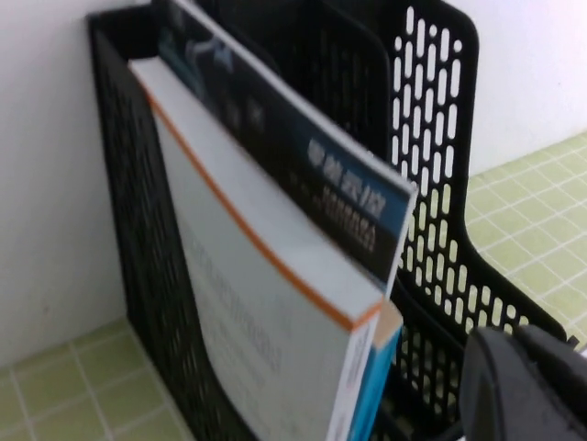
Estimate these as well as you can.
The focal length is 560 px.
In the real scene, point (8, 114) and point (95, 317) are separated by 21.9 cm, point to point.
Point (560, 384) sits 9.2 cm from the camera.
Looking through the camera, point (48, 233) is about 44.0 cm away.
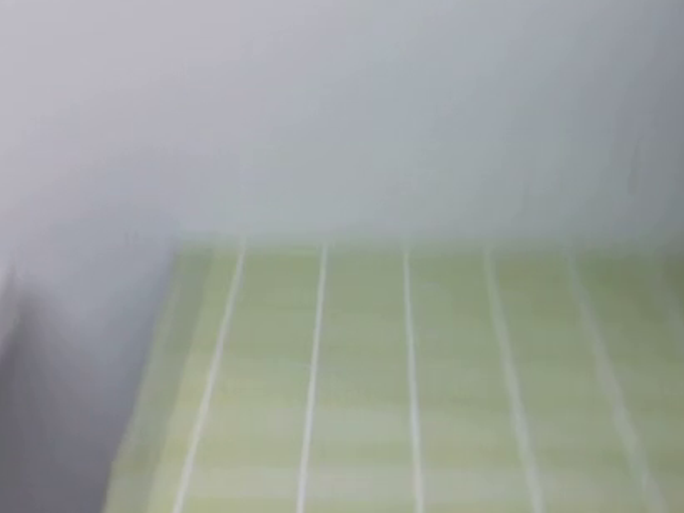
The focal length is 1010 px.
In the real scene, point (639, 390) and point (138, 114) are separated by 32.9 cm, point to point.
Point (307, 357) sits 50.4 cm from the camera.
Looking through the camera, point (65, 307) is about 66.8 cm away.
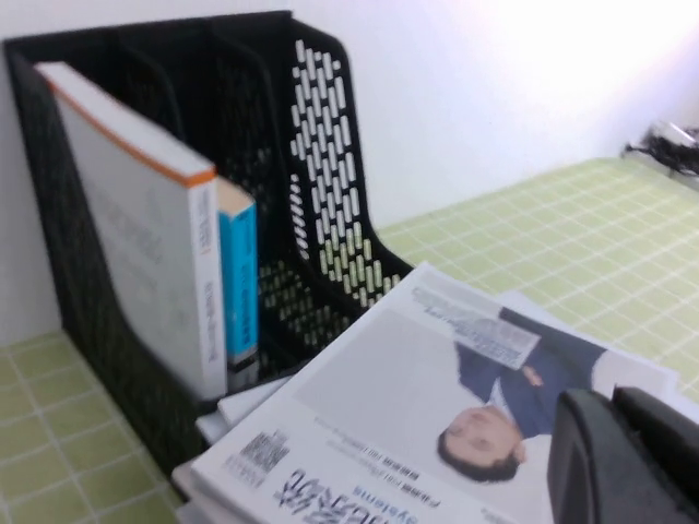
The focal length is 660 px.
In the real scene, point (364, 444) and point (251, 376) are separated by 10.2 cm, point to point.
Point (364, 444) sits 40.6 cm from the camera.
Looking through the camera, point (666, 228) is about 95.9 cm away.
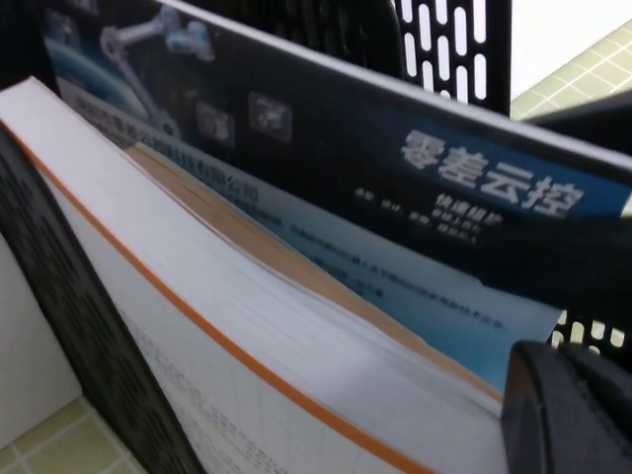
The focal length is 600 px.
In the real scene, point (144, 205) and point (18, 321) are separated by 24.0 cm, point to point.
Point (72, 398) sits 42.9 cm from the camera.
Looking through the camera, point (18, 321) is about 36.4 cm away.
